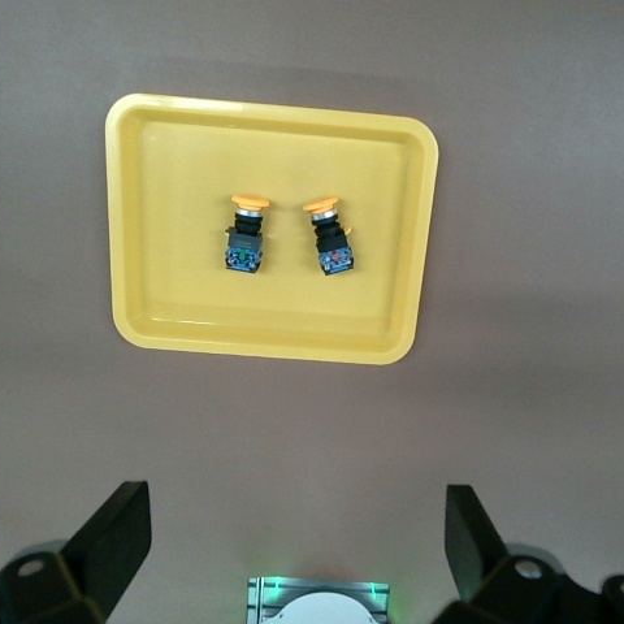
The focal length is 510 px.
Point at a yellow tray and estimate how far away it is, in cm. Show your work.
Position in the image: (180, 152)
Opposite edges: (110, 217), (426, 244)
Span in pixels = √((426 - 110)² + (244 - 217)²) = 317 px
Actual span ≈ 33.1 cm
Distance = focal length · actual span / span in pixels = 510 · 33.1 / 317 = 53.3 cm
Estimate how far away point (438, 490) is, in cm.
64.8
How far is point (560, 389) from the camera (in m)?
0.61
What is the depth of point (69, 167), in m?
0.53
